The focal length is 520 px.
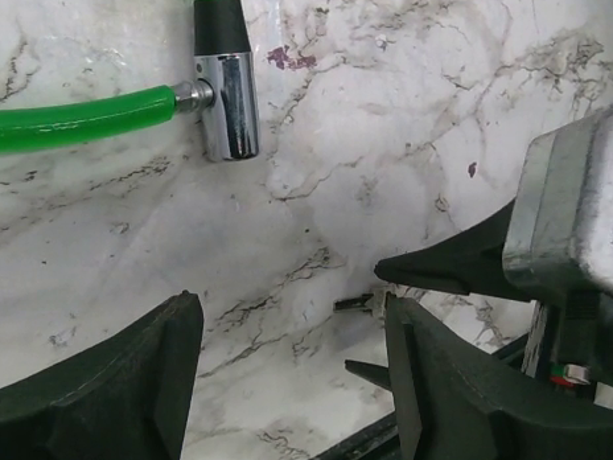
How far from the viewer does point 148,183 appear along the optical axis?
7.91 inches

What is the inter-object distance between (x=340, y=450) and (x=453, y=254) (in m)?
0.15

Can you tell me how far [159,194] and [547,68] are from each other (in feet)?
0.92

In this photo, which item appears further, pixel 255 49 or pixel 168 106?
pixel 255 49

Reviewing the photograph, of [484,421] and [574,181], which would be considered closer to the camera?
[484,421]

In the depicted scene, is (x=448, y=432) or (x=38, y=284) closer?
(x=448, y=432)

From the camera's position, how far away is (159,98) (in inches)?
6.94

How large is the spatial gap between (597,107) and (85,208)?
0.38 meters

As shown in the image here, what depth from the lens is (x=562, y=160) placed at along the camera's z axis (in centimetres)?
11.6

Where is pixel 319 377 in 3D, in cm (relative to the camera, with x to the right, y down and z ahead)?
(0.7, 7.8, 27.4)

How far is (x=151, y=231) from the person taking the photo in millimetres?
205

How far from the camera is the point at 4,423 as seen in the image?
60mm

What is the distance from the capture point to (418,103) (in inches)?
11.02

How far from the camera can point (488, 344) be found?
0.37 metres

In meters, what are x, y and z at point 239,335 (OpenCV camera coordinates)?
(-0.031, 0.049, 0.239)

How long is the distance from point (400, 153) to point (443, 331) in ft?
0.58

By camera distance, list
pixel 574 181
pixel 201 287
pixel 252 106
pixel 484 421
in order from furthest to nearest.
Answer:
pixel 201 287 > pixel 252 106 > pixel 574 181 > pixel 484 421

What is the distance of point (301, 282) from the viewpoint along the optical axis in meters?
0.26

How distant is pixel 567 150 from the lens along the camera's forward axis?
116 millimetres

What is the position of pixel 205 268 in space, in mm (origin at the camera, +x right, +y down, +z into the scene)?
(-43, 17, 222)

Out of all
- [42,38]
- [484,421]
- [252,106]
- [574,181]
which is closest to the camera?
[484,421]

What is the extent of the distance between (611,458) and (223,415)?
220mm

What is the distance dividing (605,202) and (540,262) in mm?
18
